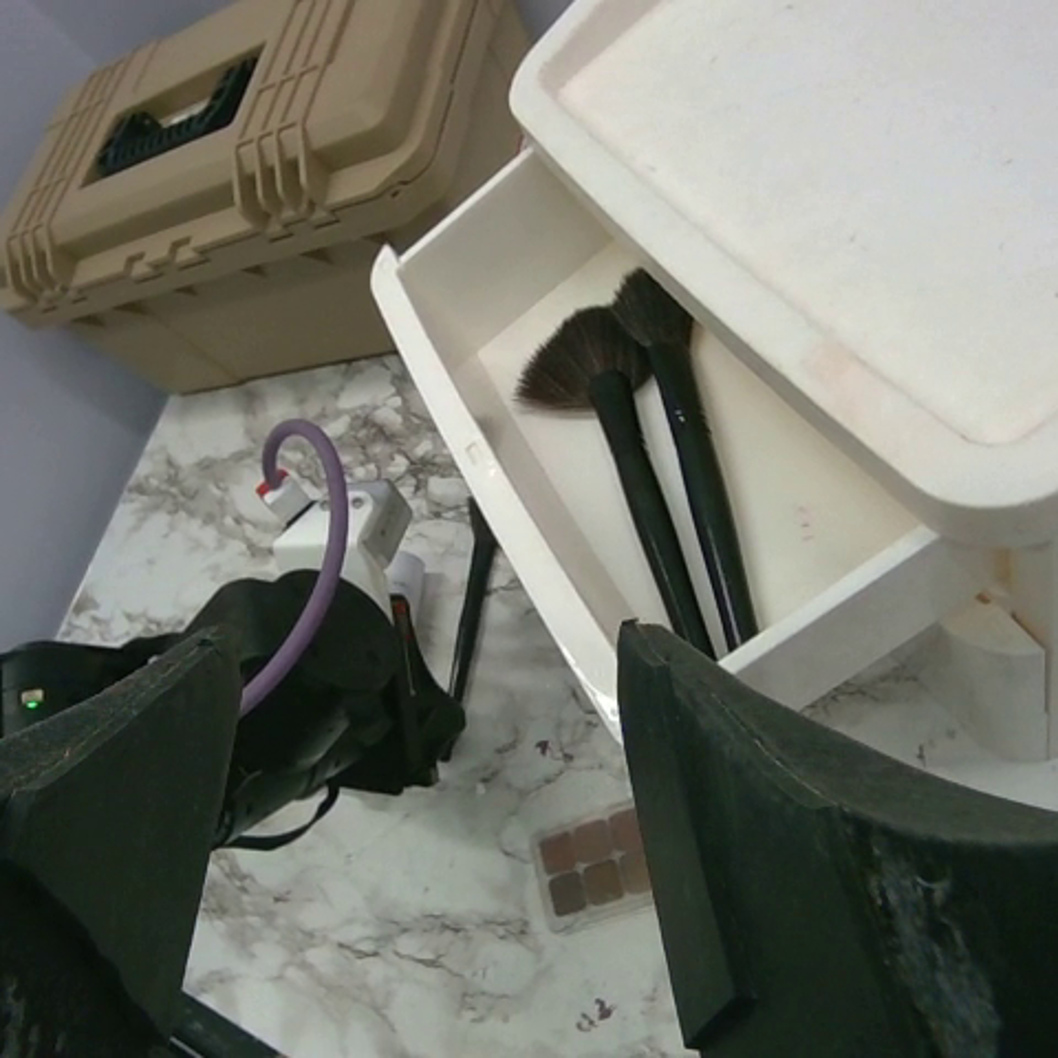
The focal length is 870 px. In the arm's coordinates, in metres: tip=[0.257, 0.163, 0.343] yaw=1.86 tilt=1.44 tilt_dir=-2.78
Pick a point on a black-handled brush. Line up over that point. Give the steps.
Black-handled brush: pixel (657, 320)
Going straight down, the gripper lands at: (630, 779)
Offset right in the image ≈ 0.017 m
Offset up in the image ≈ 0.193 m
Image right, in the arm's axes = (cos(yaw), sin(yaw)) = (cos(1.86), sin(1.86)) = (-0.285, 0.958)
Image up, in the arm's axes = (-sin(yaw), cos(yaw)) = (-0.958, -0.285)
Move = offset right × image right + offset up × image up = 0.017 × (-0.285, 0.958) + 0.193 × (-0.958, -0.285) = (-0.190, -0.039) m
New position = tip + move = (0.257, 0.163) + (-0.190, -0.039) = (0.067, 0.124) m
Distance to move = √((-0.190)² + (-0.039)²) = 0.194 m
Lined up already (within 0.02 m)? 0.194 ≥ 0.02, so no
